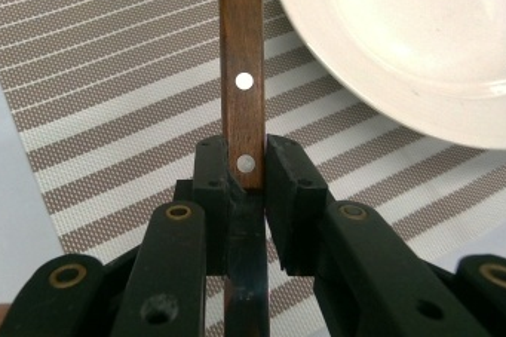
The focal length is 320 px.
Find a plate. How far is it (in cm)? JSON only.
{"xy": [419, 42], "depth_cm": 19.5}
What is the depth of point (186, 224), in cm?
6.8
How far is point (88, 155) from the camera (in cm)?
16.6
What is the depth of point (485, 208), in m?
0.181
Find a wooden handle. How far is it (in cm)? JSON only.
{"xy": [248, 58], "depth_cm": 9.7}
